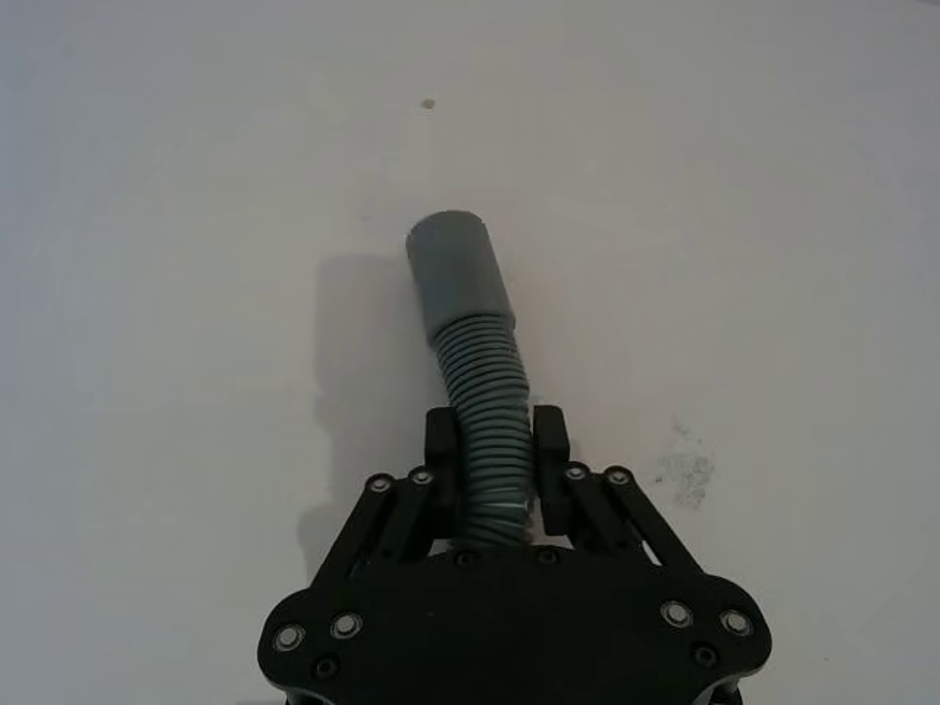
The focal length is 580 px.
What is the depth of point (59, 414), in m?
0.172
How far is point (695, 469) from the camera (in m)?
0.171
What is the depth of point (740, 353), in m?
0.186
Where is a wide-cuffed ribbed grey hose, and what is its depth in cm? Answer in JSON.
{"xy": [473, 354], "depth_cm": 17.2}
